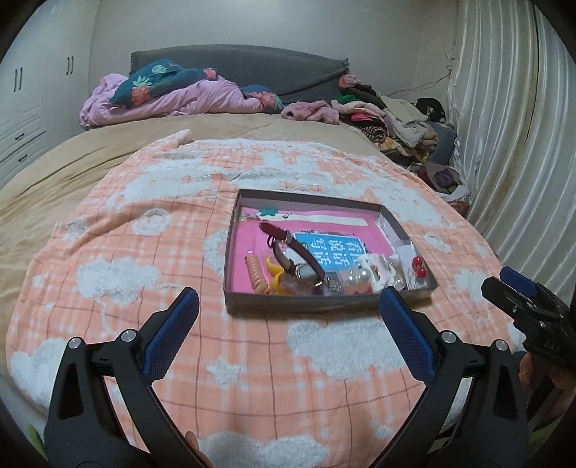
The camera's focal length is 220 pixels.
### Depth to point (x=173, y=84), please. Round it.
around 1.09 m

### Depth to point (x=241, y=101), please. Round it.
around 1.31 m

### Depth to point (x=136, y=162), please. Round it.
around 0.52 m

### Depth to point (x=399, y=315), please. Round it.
around 0.09 m

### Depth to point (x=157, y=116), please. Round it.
around 1.14 m

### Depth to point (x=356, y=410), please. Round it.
around 0.17 m

